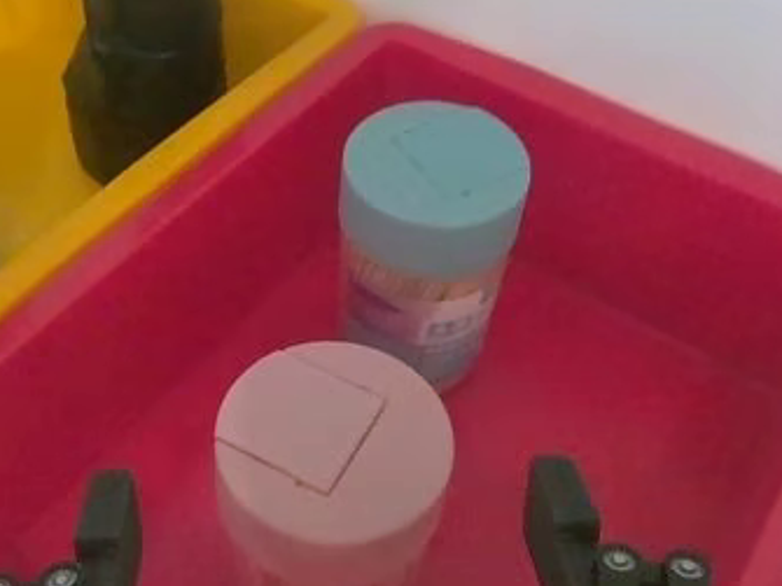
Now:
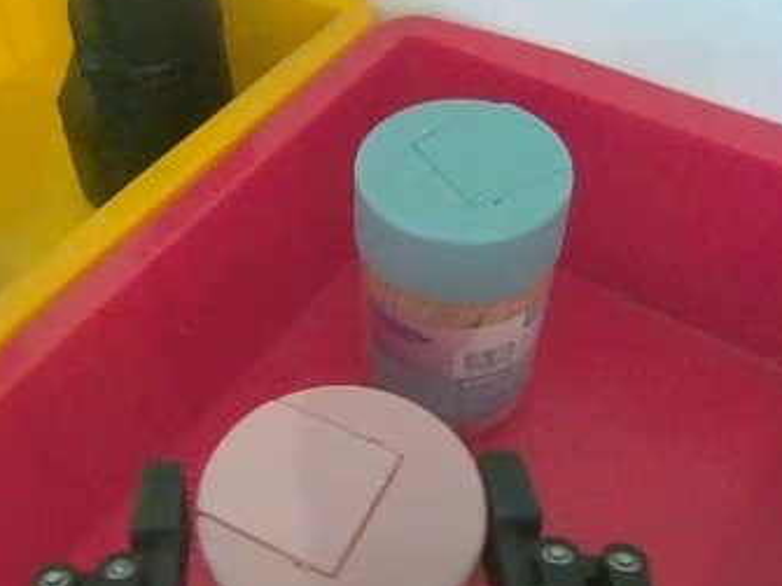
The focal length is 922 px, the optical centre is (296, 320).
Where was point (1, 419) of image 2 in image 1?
[26, 359]
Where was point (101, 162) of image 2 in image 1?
[102, 136]
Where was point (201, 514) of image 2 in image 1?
[214, 440]
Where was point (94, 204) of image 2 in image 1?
[95, 175]
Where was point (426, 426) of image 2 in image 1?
[408, 380]
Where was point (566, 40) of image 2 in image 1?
[528, 54]
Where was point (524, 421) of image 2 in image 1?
[473, 387]
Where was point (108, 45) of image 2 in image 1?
[120, 31]
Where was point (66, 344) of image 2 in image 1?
[84, 297]
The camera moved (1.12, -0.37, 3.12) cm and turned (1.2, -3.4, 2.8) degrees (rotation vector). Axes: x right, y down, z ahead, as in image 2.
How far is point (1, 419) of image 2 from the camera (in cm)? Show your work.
Match in image 1: (26, 359)
Lens distortion: small
With the camera's turn undone = (26, 359) rotated by (-1.2, 3.4, -2.8) degrees = (87, 389)
Disparity in x = 87 - 1 = 86 px
Pixels from centre = 87 - 296 = -209 px
Depth = (focal length * move right - pixels from centre * move ahead) / disparity = (922 * 1.12 - (-209) * 3.12) / 86 = (1032.64 - (-652.08)) / 86 = 1684.72 / 86 = 19.6 cm
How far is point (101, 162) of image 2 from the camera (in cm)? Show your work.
Match in image 1: (102, 136)
Lens distortion: small
With the camera's turn undone = (102, 136) rotated by (-1.2, 3.4, -2.8) degrees = (151, 166)
Disparity in x = 151 - 101 = 50 px
Pixels from centre = 151 - 296 = -145 px
Depth = (focal length * move right - pixels from centre * move ahead) / disparity = (922 * 1.12 - (-145) * 3.12) / 50 = (1032.64 - (-452.4)) / 50 = 1485.04 / 50 = 29.7 cm
